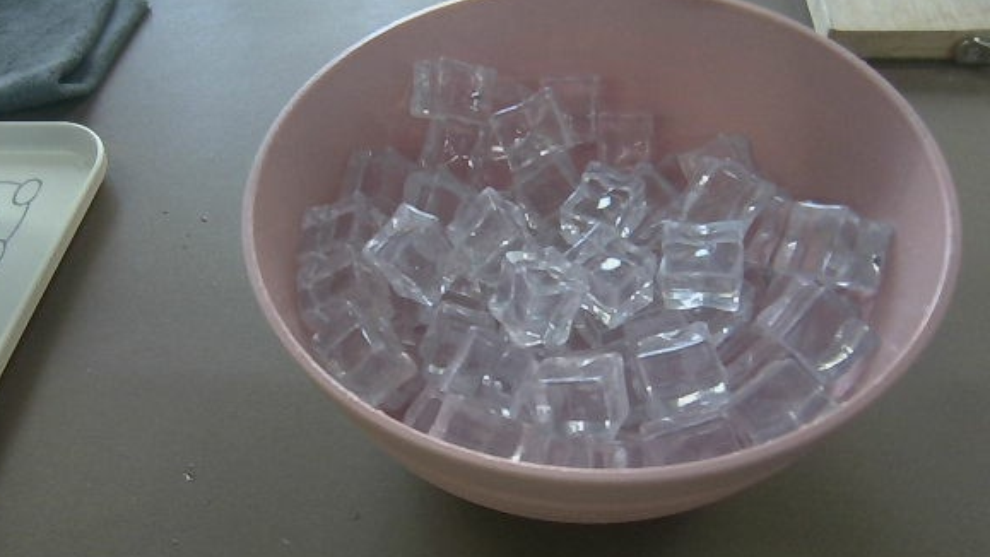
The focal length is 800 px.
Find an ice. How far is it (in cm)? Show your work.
Pixel: (700, 274)
Opposite edges: (660, 265), (742, 265)
Apparent size = 742 - 660 = 82 px
Physical size ≈ 2.4 cm
Depth = focal length · physical size / apparent size = 800 · 2.4 / 82 = 23.4 cm
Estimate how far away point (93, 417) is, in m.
0.314
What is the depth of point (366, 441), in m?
0.298
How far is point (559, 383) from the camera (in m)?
0.223
